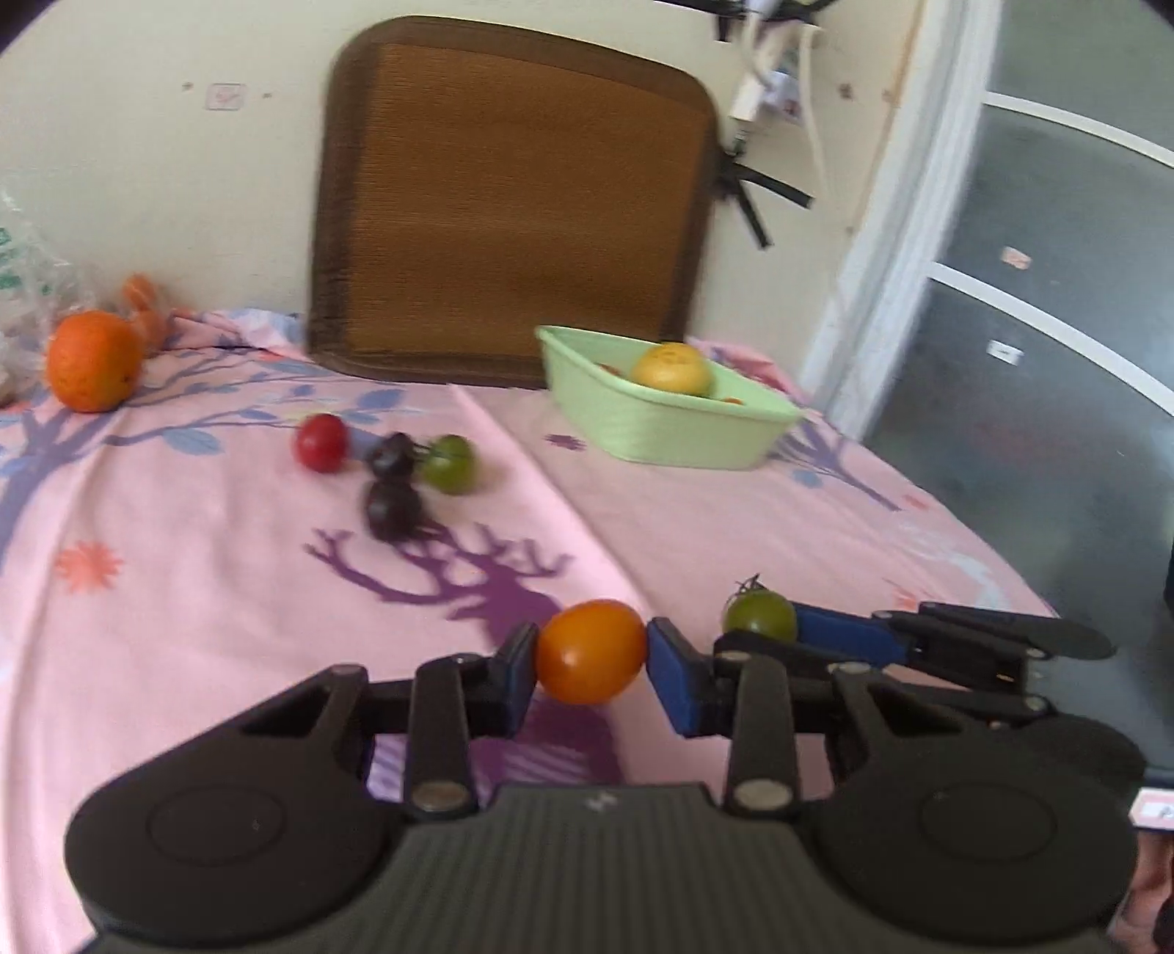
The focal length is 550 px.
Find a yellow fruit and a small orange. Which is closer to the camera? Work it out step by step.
Yellow fruit: pixel (679, 369), depth ≈ 43.8 cm
Small orange: pixel (593, 647), depth ≈ 13.6 cm
Comparison: 13.6 < 43.8
Answer: small orange
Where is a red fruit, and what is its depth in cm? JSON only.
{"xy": [320, 442], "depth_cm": 23.1}
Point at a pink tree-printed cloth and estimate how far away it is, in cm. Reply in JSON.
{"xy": [181, 574], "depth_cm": 15.8}
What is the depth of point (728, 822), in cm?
5.4
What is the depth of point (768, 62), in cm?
40.5
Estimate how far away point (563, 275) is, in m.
0.485
